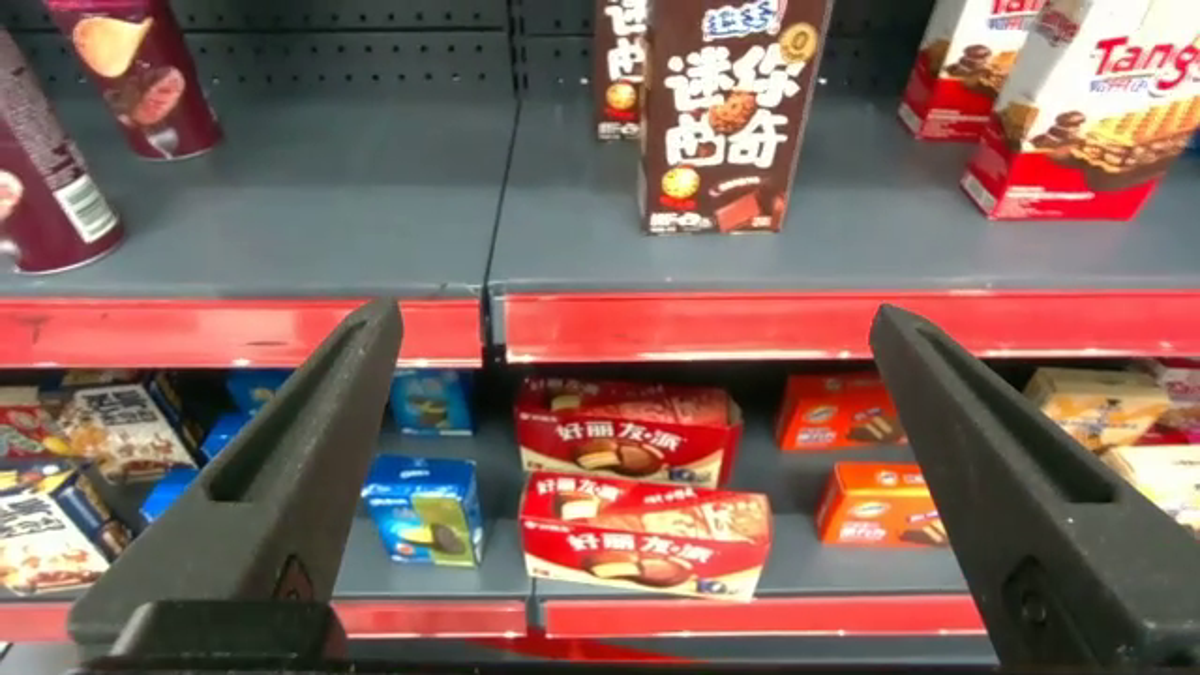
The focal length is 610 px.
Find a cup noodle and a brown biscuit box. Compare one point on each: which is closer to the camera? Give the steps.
Cup noodle: pixel (1094, 122), depth ≈ 37.6 cm
Brown biscuit box: pixel (732, 53), depth ≈ 33.0 cm
Compare the depths: 33.0 < 37.6
Closer: brown biscuit box
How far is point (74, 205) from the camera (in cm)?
35.7
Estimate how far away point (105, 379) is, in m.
0.632
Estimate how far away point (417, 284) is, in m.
0.361
